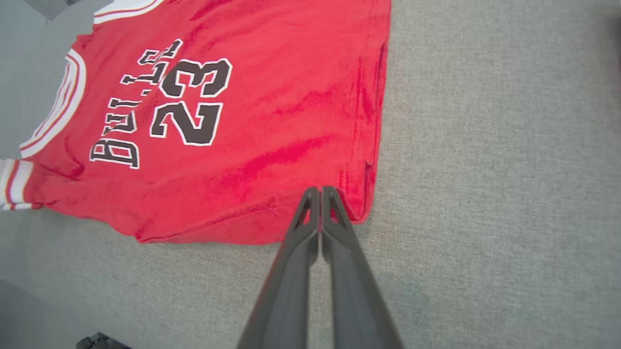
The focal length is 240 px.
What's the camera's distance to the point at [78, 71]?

0.298m

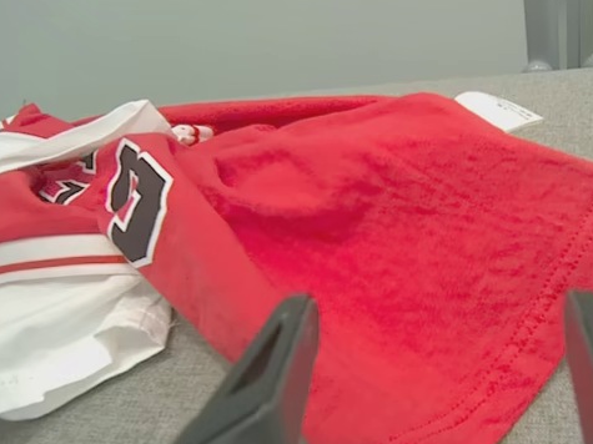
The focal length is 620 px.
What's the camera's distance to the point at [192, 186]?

0.247m

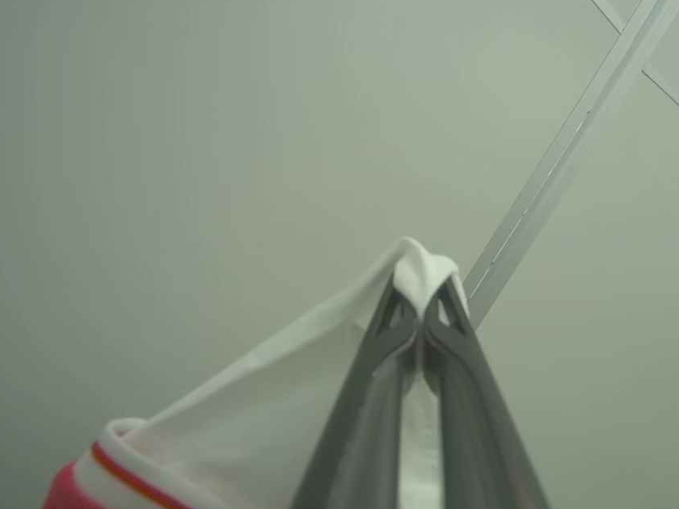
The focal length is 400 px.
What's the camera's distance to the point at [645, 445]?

0.776m

